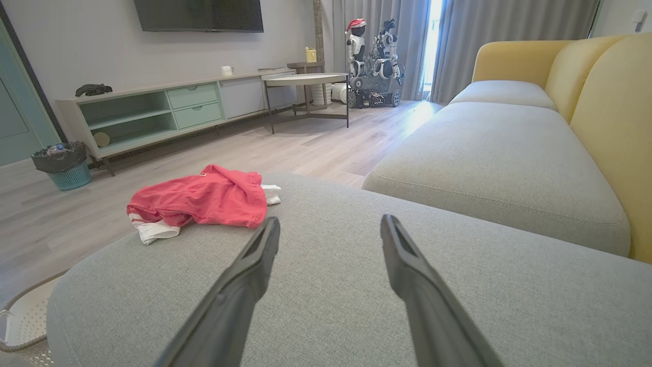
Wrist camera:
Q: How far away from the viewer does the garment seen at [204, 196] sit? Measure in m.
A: Maybe 0.432 metres.
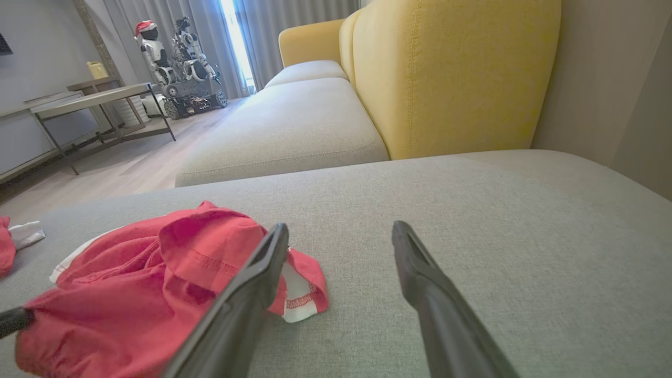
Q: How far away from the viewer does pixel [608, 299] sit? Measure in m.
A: Maybe 0.188 metres.
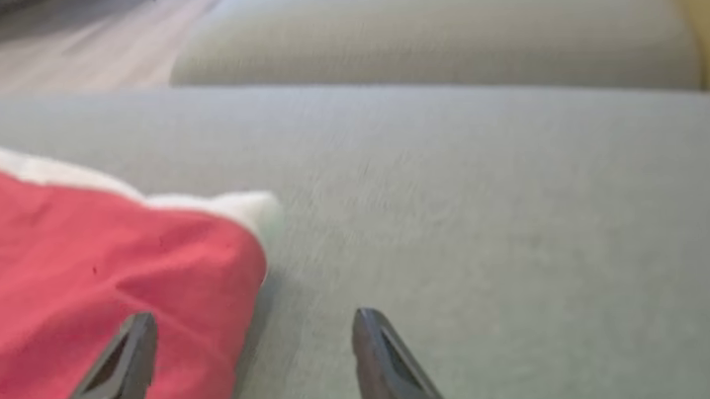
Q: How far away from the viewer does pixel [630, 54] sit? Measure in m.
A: Maybe 0.528 metres.
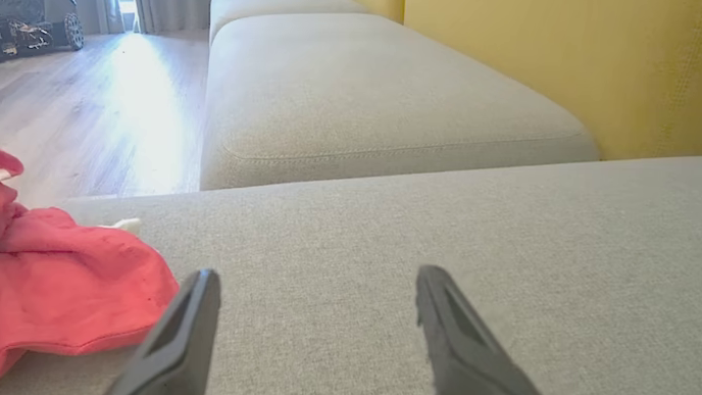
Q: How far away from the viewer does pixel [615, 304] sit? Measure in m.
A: Maybe 0.302 metres.
